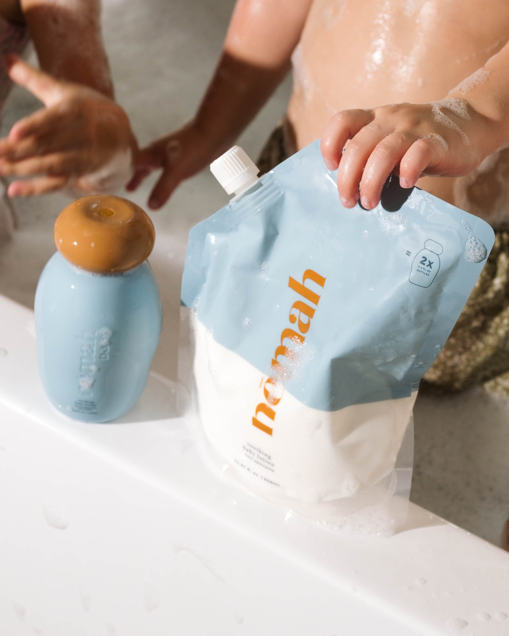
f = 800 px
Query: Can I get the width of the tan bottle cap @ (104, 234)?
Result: 0.061 meters.
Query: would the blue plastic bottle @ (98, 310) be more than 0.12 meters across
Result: No.
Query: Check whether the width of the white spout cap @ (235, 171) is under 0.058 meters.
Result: Yes.
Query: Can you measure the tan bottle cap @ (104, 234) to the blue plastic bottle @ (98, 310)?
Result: 0.050 meters.
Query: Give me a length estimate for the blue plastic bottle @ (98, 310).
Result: 0.142 meters.
